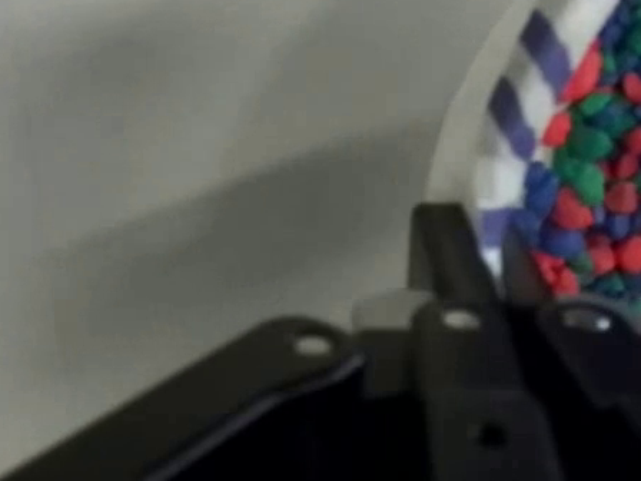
Estimate how far from the lens point (2, 258) is. Use centimeters. Format: JSON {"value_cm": 19.2}
distance point (246, 413) and point (30, 427)
Use centimeters. Format: JSON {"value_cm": 12.7}
Give me the direct distance from point (537, 80) to point (67, 90). Use centimeters. Format: JSON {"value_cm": 8.1}
